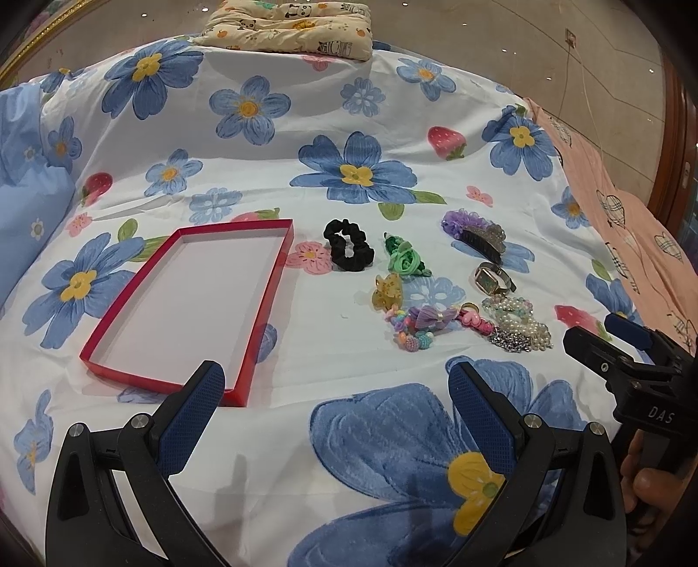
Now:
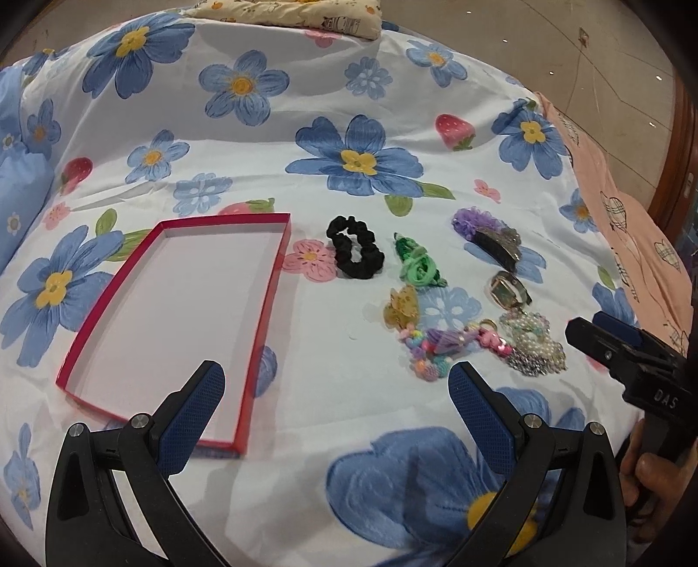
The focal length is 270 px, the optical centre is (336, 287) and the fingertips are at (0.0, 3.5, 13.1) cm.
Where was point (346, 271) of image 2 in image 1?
[341, 265]
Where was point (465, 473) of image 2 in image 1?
[443, 428]
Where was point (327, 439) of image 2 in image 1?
[316, 394]
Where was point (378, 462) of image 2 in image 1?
[357, 407]
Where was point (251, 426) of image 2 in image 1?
[251, 385]
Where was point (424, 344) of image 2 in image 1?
[406, 320]
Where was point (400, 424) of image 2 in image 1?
[381, 384]
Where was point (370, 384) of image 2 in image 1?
[356, 352]
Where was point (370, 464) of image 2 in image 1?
[350, 409]
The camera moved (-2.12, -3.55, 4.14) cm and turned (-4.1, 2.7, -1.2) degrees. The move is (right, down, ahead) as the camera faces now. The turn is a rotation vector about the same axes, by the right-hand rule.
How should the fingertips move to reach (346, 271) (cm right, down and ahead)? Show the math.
Match in image 1: (341, 265)
Lens distortion: small
Corrected for the turn = (341, 265) rotated by (4.1, -2.7, 1.2) degrees = (329, 245)
Parallax in y = 245 - 271 = -26 px
Pixels from centre = 245 - 287 = -42 px
Depth = (focal length · move down - pixels from centre · move ahead) / parallax = (270 · (-3.55) - (-42) · 4.14) / (-26) = (-958.5 - (-173.88)) / (-26) = -784.62 / (-26) = 30.2 cm
Right of the camera = (x - centre x) · depth / focal length = (346 - 336) · 30.2 / 270 = 1.1 cm
Down from the camera = (y - centre y) · depth / focal length = (271 - 287) · 30.2 / 270 = -1.8 cm
From the fingertips = (right, down, depth) - fingertips = (1.1, -1.8, 30.2) - (0.0, 3.5, 13.1) = (1.1, -5.3, 17.1) cm
If I closed now, would that point be between the fingertips? no
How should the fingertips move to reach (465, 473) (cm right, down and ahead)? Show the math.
Match in image 1: (443, 428)
Lens distortion: too large to triangulate
Estimated depth ≈ 13.8 cm
Right of the camera ≈ 8.9 cm
Down from the camera ≈ 12.9 cm
From the fingertips = (right, down, depth) - fingertips = (8.9, 12.9, 13.8) - (0.0, 3.5, 13.1) = (8.9, 9.4, 0.7) cm
If I closed now, would that point be between the fingertips? no
